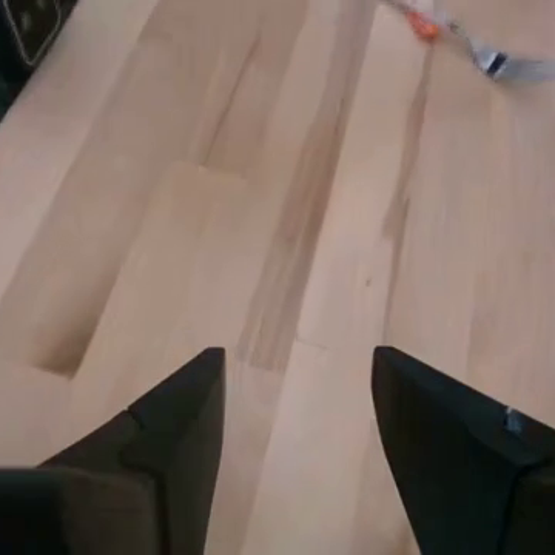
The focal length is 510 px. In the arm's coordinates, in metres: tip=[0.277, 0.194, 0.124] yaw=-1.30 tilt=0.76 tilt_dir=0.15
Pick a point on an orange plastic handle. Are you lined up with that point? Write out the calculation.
Orange plastic handle: at (426, 30)
Going straight down, the gripper lands at: (239, 433)
Error right in the picture ≈ 0.131 m
Error up in the picture ≈ 0.280 m
Picture right, in the arm's axes = (cos(yaw), sin(yaw)) = (cos(-1.30), sin(-1.30)) = (0.267, -0.964)
Picture up, in the arm's axes = (-sin(yaw), cos(yaw)) = (0.964, 0.267)
Move = error right * picture right + error up * picture up = 0.131 * (0.267, -0.964) + 0.280 * (0.964, 0.267) = (0.305, -0.052) m
New position = tip + move = (0.277, 0.194) + (0.305, -0.052) = (0.582, 0.142) m
Length of the move = sqrt(0.305^2 + (-0.052)^2) = 0.309 m
Lined up (within 0.02 m)? 0.309 >= 0.02, so no
